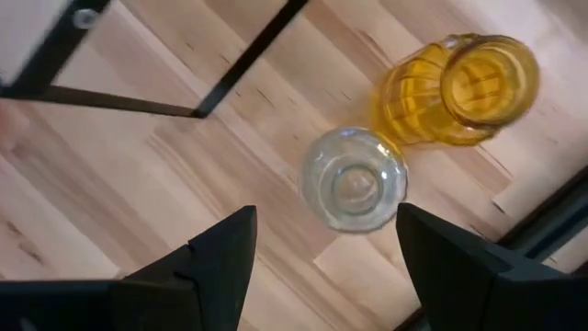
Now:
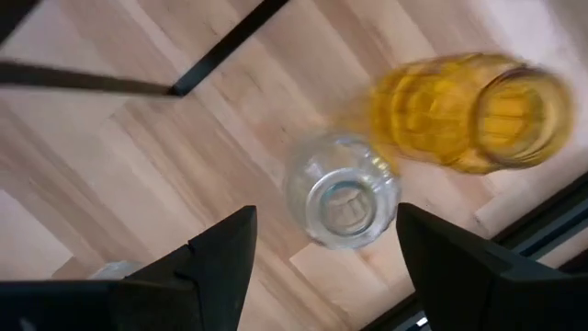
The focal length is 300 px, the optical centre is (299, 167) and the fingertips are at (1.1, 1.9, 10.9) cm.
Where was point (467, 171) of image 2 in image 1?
[457, 144]
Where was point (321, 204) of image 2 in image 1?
[332, 189]
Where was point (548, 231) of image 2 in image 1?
[563, 219]
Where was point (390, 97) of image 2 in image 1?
[384, 92]
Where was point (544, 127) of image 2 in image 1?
[515, 86]
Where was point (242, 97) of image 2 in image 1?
[256, 113]
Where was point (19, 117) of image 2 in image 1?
[70, 148]
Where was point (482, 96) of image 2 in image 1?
[452, 67]
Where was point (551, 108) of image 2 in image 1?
[518, 67]
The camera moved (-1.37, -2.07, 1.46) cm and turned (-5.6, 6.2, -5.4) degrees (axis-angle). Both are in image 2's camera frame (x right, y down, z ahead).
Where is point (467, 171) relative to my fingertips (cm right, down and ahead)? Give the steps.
Match in image 1: (457, 144)
Lens distortion: small
With the camera's turn undone = (457, 144) rotated by (5.6, -6.2, 5.4) degrees = (422, 129)
Shift in x = 422 - 467 = -45 px
Pixels from centre = 422 - 299 = 123 px
Depth = (focal length * move right - pixels from centre * move ahead) / shift = (300 * (-1.37) - 123 * 1.46) / (-45) = (-411 - 179.58) / (-45) = -590.58 / (-45) = 13.1 cm
Right of the camera = (x - centre x) * depth / focal length = (467 - 299) * 13.1 / 300 = 7.3 cm
Down from the camera = (y - centre y) * depth / focal length = (171 - 167) * 13.1 / 300 = 0.2 cm
From the fingertips = (right, down, depth) - fingertips = (7.3, 0.2, 13.1) - (1.1, 1.9, 10.9) = (6.2, -1.7, 2.2) cm
Between the fingers? no
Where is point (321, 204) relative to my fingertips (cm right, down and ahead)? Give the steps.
Match in image 1: (332, 189)
Lens distortion: small
With the camera's turn undone = (332, 189) rotated by (5.6, -6.2, 5.4) degrees = (299, 161)
Shift in y = 161 - 204 = -43 px
Pixels from centre = 161 - 167 = -6 px
Depth = (focal length * move down - pixels from centre * move ahead) / shift = (300 * (-2.07) - (-6) * 1.46) / (-43) = (-621 - (-8.76)) / (-43) = -612.24 / (-43) = 14.2 cm
Right of the camera = (x - centre x) * depth / focal length = (321 - 299) * 14.2 / 300 = 1.0 cm
Down from the camera = (y - centre y) * depth / focal length = (204 - 167) * 14.2 / 300 = 1.8 cm
From the fingertips = (right, down, depth) - fingertips = (1.0, 1.8, 14.2) - (1.1, 1.9, 10.9) = (-0.1, -0.1, 3.3) cm
Between the fingers? no
